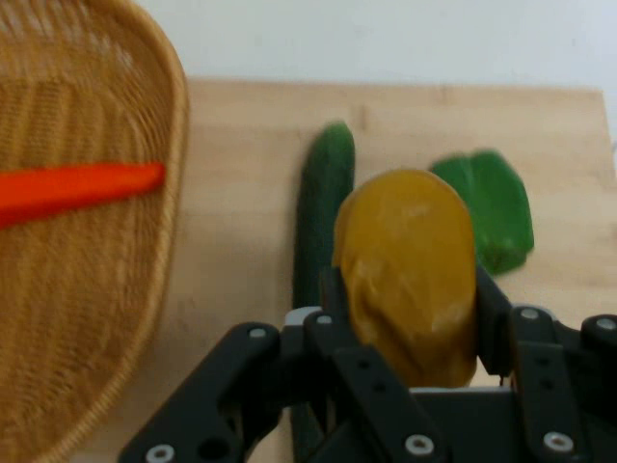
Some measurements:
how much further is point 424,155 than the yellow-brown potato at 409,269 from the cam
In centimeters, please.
26.8 cm
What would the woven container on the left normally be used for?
Holding or carrying things
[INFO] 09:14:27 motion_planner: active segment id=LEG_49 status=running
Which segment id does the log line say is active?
LEG_49
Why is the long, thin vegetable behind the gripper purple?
It isn't purple; it's dark green.
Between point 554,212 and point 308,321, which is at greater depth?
point 554,212
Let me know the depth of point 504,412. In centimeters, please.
11.1 cm
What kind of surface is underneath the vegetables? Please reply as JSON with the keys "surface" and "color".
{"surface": "wooden board or tabletop", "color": "light brown"}
